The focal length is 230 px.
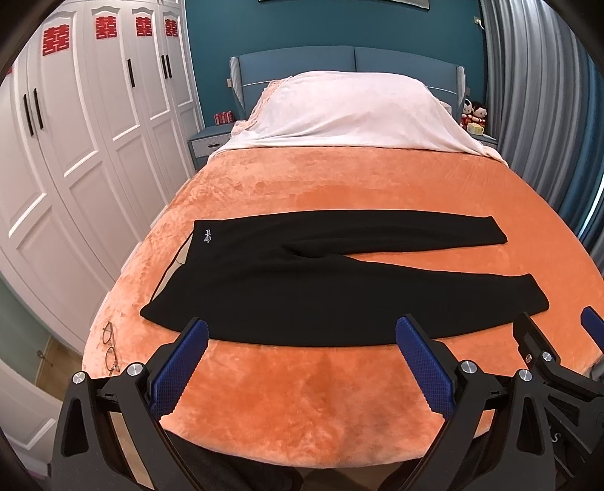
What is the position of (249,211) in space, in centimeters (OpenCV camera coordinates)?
(-16.1, -12.7, 68.2)

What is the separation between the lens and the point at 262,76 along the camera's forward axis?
4.760 feet

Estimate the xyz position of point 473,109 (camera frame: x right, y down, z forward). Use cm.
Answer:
(161.2, -136.1, 145.0)

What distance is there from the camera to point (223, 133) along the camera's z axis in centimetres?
168.3

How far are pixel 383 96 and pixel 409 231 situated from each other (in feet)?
2.914

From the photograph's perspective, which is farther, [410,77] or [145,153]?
[145,153]

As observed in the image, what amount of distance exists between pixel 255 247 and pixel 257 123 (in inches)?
45.74

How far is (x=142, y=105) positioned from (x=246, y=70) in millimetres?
875

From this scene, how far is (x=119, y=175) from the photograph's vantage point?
100.9cm

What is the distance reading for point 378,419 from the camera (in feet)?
0.882

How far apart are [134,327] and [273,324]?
0.317 meters

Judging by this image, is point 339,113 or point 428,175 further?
point 339,113

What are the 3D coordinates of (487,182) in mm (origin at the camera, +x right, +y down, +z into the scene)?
(832, -319, 780)

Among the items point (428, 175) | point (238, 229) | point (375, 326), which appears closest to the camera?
point (375, 326)

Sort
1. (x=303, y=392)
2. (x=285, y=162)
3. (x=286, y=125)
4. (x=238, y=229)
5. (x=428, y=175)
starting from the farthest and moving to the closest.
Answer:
(x=286, y=125) > (x=285, y=162) > (x=428, y=175) > (x=238, y=229) > (x=303, y=392)

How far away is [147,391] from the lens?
61 mm

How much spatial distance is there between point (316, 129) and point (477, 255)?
0.971 meters

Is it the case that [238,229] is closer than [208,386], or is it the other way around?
[208,386]

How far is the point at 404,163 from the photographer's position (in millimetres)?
889

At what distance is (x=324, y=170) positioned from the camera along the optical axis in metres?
0.861

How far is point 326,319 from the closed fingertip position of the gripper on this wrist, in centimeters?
28.2

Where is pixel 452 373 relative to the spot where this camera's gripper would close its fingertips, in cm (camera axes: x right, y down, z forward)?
(5.7, 1.1, -6.3)

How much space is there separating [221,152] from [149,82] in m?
0.930

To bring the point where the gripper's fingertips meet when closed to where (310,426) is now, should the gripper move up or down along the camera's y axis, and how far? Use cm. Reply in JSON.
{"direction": "down", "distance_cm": 21.6}

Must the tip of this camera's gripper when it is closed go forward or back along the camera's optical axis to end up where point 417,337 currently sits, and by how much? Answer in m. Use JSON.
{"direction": "back", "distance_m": 0.037}

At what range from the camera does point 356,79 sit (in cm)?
103.1

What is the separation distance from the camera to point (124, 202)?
1073mm
